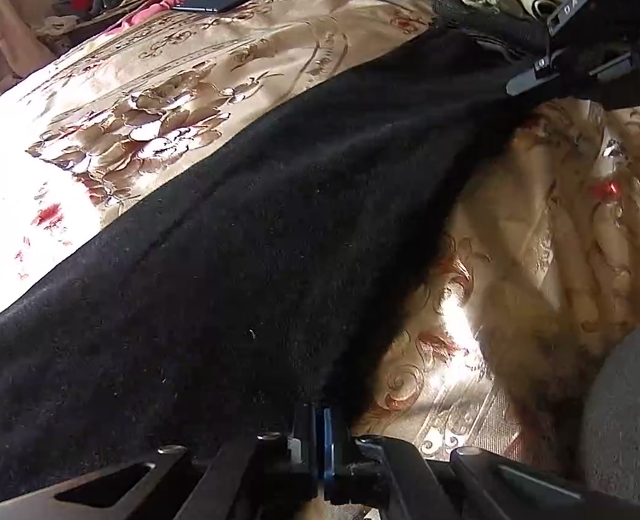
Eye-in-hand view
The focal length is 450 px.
How far is point (112, 60) away from point (17, 16), in cm? Just the number. Answer: 143.4
dist point (545, 336) to point (526, 242), in cm? Just the number. Answer: 4.9
Determine whether point (545, 336) or point (501, 1) is closer to the camera. Answer: point (545, 336)
Estimate the distance from the camera to point (17, 16). Give it in cm. Just the number. Answer: 141.1
